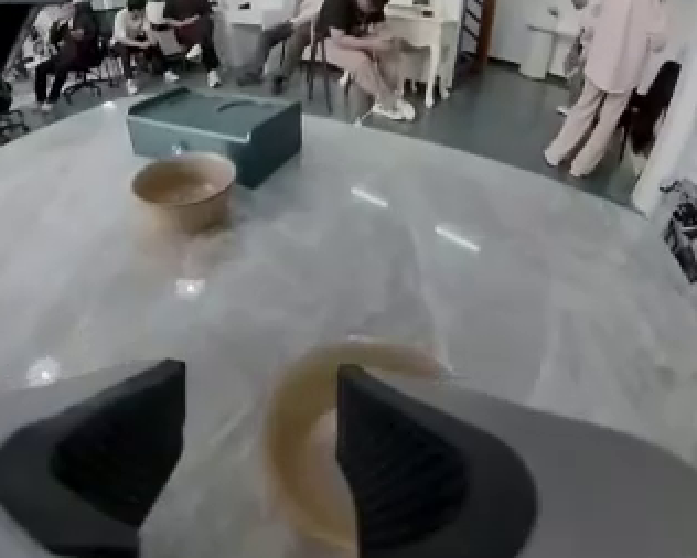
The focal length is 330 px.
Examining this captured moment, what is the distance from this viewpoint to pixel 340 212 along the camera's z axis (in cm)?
39.8

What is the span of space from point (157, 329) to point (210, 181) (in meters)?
0.203

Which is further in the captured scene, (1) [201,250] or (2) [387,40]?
(2) [387,40]

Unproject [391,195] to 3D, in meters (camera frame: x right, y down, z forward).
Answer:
(0.059, -0.108, 0.439)

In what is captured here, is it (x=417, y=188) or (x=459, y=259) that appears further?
(x=417, y=188)

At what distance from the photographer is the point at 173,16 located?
283.2 centimetres

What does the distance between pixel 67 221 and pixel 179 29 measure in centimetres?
412.4

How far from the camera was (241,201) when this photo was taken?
15.28 inches

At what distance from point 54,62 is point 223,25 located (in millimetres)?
2324

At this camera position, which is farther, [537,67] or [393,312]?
[537,67]

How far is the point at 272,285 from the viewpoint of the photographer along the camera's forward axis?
307mm

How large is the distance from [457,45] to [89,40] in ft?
14.248

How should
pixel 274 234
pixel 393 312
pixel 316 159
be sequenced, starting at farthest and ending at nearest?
pixel 316 159 > pixel 274 234 > pixel 393 312

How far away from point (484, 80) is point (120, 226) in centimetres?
492.6

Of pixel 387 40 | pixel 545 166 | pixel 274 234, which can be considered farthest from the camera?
pixel 545 166

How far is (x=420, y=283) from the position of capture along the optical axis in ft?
1.109

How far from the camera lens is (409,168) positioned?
497 millimetres

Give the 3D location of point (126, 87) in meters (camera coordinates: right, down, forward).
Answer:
(-2.741, -2.381, 3.091)

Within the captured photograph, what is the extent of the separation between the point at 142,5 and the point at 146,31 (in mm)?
366

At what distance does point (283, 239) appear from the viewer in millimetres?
352

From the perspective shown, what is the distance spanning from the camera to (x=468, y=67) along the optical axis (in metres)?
4.137

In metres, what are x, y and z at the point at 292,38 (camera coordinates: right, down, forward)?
(-0.479, -2.511, 2.890)

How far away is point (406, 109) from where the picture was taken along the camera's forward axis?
260.5cm
